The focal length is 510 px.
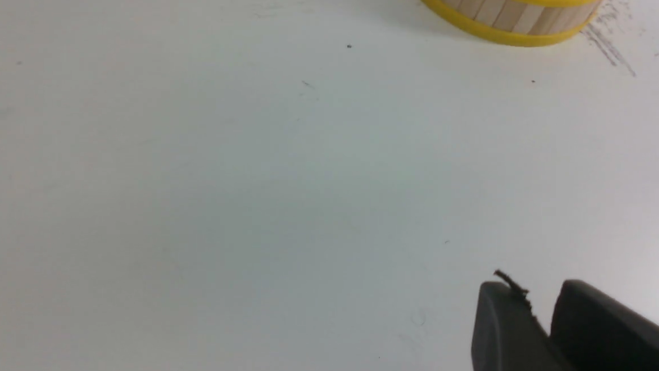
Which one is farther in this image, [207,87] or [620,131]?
[620,131]

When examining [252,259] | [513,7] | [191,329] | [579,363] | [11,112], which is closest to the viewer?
[579,363]

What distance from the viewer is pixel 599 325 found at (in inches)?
3.77

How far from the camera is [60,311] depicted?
1.076 feet

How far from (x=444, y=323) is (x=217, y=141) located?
0.720ft

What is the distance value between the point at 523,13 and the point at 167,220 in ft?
1.180

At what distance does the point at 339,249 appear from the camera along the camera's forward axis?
1.233 ft

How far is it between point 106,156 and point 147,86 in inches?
2.81

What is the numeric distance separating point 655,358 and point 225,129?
36.1 centimetres

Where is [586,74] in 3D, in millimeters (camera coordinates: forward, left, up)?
(503, -252, 110)

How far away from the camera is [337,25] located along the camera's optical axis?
48.5 centimetres

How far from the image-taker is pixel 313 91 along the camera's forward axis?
1.454 ft

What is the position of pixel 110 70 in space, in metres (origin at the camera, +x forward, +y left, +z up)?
(0.423, 0.179, 0.094)

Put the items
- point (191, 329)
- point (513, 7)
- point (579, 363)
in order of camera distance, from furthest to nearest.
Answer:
point (513, 7) → point (191, 329) → point (579, 363)

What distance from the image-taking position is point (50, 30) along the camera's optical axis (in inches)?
17.06

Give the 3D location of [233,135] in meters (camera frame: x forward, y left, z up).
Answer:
(0.410, 0.076, 0.040)

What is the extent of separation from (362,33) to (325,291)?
25.3 centimetres

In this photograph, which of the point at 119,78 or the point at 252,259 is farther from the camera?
the point at 119,78

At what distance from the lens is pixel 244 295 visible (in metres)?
0.350

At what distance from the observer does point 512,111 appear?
465mm

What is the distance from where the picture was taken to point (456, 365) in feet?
1.142

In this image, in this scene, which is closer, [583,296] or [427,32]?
[583,296]

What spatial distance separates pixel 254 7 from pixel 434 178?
23.1 centimetres
